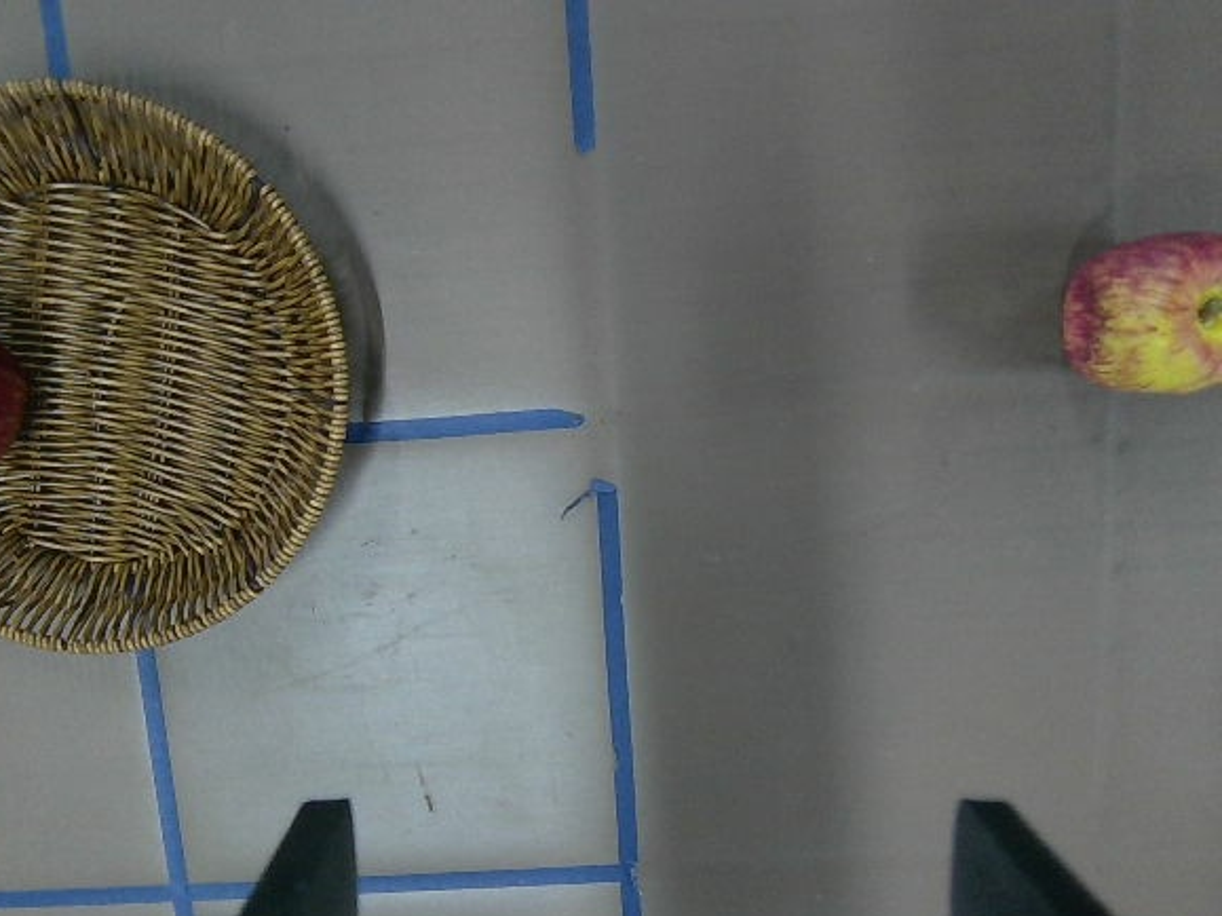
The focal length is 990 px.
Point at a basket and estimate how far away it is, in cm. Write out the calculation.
Position in the image: (66, 212)
Opposite edges: (109, 89), (109, 651)
Size in the image = 651 - 89 = 562 px
Real size ~ 25.4 cm
Depth = focal length * real size / size in the image = 990 * 25.4 / 562 = 44.7 cm
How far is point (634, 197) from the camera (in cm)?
45.2
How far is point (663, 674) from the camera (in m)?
0.502
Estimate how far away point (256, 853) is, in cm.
53.0
